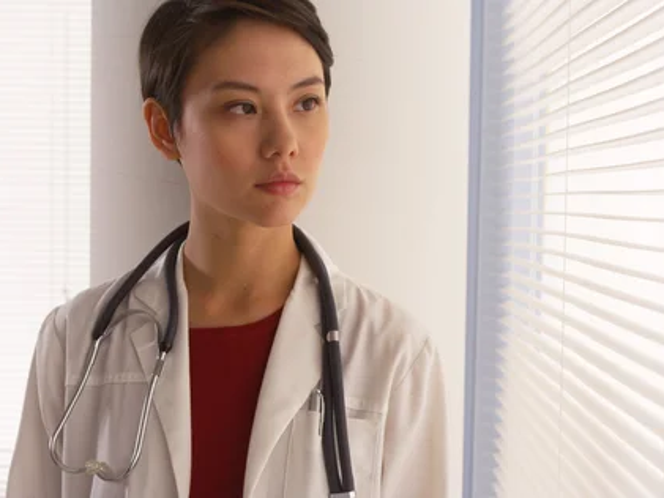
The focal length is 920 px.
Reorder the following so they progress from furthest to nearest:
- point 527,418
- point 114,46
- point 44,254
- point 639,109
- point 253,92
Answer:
point 44,254, point 114,46, point 527,418, point 253,92, point 639,109

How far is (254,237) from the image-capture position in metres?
1.27

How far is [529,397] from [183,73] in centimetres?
71

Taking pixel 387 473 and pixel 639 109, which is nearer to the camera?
pixel 639 109

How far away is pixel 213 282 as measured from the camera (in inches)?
51.5

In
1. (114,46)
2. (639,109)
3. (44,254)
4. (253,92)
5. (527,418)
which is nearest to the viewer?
(639,109)

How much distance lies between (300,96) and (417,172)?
1.49 ft

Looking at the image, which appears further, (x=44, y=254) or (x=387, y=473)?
(x=44, y=254)

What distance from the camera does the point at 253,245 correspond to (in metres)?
1.28

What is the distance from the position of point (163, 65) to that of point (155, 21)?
2.9 inches

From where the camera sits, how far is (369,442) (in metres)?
1.21

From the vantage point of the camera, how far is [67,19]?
8.25ft

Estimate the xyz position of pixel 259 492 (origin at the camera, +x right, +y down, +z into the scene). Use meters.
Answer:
(-0.09, 0.31, 1.16)

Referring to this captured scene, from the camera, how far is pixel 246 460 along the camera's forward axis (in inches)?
46.1

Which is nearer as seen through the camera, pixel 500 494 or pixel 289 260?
pixel 289 260

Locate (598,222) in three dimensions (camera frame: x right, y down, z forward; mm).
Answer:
(333, -33, 1134)

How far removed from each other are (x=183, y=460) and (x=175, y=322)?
0.61ft

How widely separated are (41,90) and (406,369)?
1656mm

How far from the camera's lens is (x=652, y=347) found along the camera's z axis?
1004mm

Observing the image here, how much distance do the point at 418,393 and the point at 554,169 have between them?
1.40 ft

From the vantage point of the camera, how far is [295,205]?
46.0 inches

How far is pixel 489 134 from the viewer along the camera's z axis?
1589 millimetres

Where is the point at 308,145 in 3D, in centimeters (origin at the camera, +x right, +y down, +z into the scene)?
(-3, -13, 118)
